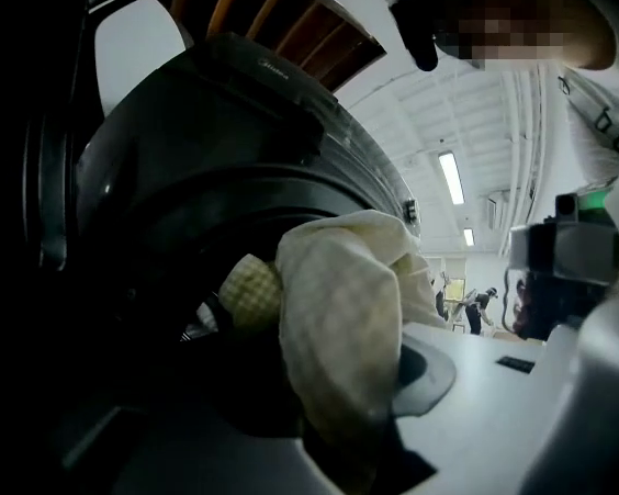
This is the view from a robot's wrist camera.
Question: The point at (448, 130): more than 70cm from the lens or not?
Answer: yes

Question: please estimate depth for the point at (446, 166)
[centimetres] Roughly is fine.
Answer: 164cm

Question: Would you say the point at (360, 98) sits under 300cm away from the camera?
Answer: yes

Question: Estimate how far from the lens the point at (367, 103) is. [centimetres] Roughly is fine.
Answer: 134cm

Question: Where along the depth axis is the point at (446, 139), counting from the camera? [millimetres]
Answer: 1364mm

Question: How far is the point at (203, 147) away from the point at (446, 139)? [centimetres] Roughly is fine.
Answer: 245cm

